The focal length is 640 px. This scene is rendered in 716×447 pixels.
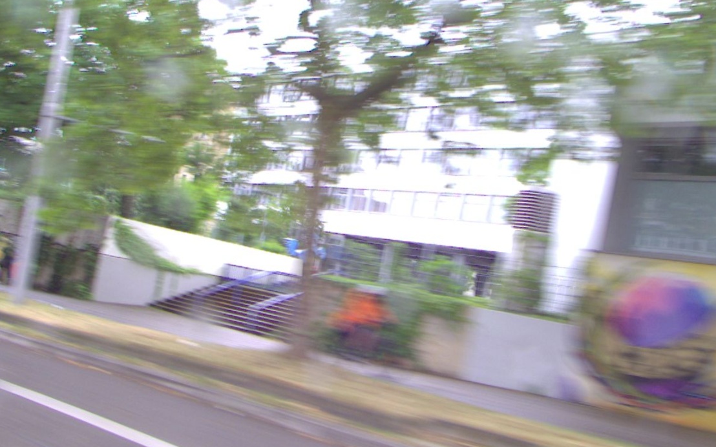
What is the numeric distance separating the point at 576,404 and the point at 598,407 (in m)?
0.43

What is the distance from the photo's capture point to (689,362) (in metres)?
11.8

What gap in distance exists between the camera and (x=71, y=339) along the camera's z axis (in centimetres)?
1042

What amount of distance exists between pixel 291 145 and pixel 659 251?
327 inches

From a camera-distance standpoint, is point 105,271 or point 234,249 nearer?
point 105,271

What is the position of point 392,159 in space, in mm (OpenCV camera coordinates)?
(701, -1251, 13280)

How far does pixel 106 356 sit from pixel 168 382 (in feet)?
5.30

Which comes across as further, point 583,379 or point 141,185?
point 583,379

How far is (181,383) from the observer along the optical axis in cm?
812

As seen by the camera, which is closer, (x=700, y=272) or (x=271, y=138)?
(x=700, y=272)

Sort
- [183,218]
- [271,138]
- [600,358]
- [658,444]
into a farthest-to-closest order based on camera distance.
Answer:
[183,218], [271,138], [600,358], [658,444]

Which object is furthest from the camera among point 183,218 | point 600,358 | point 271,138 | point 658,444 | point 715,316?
point 183,218

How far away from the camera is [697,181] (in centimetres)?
1268

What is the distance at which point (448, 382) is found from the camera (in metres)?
13.5

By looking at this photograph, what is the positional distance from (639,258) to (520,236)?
193 inches

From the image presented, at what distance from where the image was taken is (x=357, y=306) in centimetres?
1262

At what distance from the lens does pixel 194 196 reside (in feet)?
93.2

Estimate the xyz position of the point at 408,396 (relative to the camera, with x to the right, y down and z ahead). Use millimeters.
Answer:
(670, 2196, 8226)

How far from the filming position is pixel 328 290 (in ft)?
61.4

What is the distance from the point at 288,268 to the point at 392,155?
62.3 feet

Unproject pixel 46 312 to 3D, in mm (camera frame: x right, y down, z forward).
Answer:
(-6378, 1775, 12965)

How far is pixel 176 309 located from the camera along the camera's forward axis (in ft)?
83.3

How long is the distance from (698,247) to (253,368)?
29.7ft
